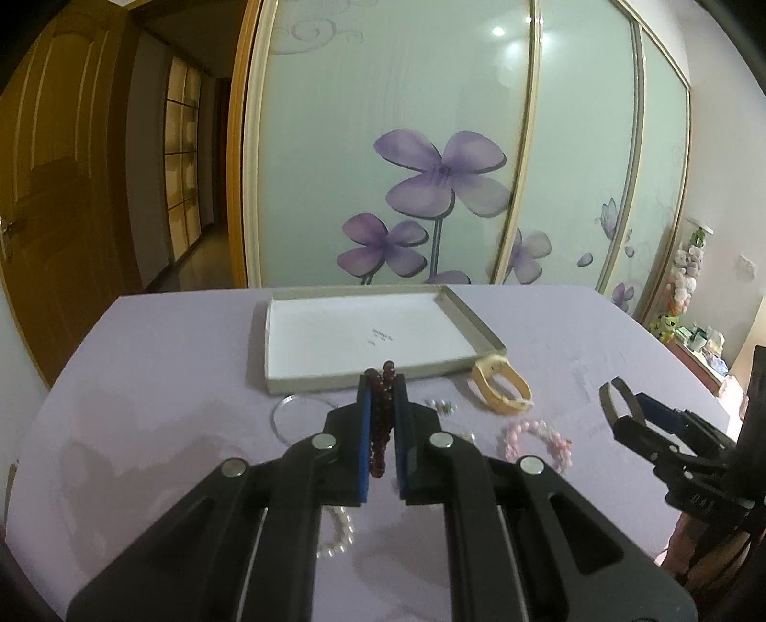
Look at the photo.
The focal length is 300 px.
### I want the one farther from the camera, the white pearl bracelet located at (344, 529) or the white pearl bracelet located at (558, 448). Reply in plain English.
Of the two, the white pearl bracelet located at (344, 529) and the white pearl bracelet located at (558, 448), the farther is the white pearl bracelet located at (558, 448).

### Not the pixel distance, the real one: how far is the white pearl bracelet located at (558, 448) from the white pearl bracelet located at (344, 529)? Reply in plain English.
The vector from the white pearl bracelet located at (558, 448) to the white pearl bracelet located at (344, 529) has a length of 230 mm.

